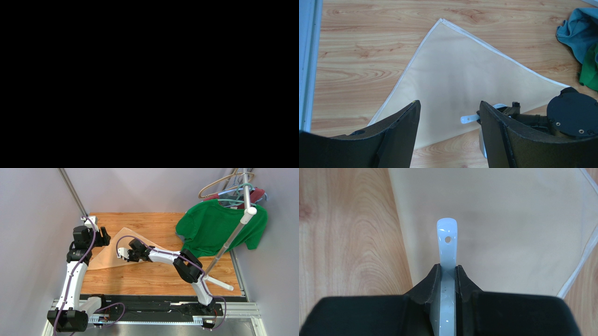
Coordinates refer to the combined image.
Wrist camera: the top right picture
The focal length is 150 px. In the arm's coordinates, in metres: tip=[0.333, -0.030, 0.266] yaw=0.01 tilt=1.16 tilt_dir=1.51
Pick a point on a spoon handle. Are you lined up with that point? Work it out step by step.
Spoon handle: pixel (470, 119)
Where the gripper would land if lowered straight down: (435, 119)
Offset right in the image ≈ 0.085 m
Offset up in the image ≈ 0.000 m
Image right, in the arm's axes = (cos(yaw), sin(yaw)) = (cos(0.01), sin(0.01)) = (1.000, 0.010)
Image up, in the arm's axes = (-sin(yaw), cos(yaw)) = (-0.010, 1.000)
Move = offset right × image right + offset up × image up = 0.085 × (1.000, 0.010) + 0.000 × (-0.010, 1.000) = (0.085, 0.001) m
Target = tip + move = (0.333, -0.030) + (0.085, 0.001) = (0.418, -0.029) m
Length of the move = √(0.085² + 0.001²) = 0.085 m
Lined up (within 0.02 m)? 0.085 ≥ 0.02, so no
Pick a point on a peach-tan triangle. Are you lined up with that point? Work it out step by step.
Peach-tan triangle: pixel (464, 77)
Where the gripper would land if lowered straight down: (435, 119)
Offset right in the image ≈ 0.078 m
Offset up in the image ≈ 0.118 m
Image right, in the arm's axes = (cos(yaw), sin(yaw)) = (cos(0.01), sin(0.01)) = (1.000, 0.010)
Image up, in the arm's axes = (-sin(yaw), cos(yaw)) = (-0.010, 1.000)
Move = offset right × image right + offset up × image up = 0.078 × (1.000, 0.010) + 0.118 × (-0.010, 1.000) = (0.077, 0.119) m
Target = tip + move = (0.333, -0.030) + (0.077, 0.119) = (0.410, 0.089) m
Length of the move = √(0.077² + 0.119²) = 0.142 m
Lined up (within 0.02 m)? 0.142 ≥ 0.02, so no
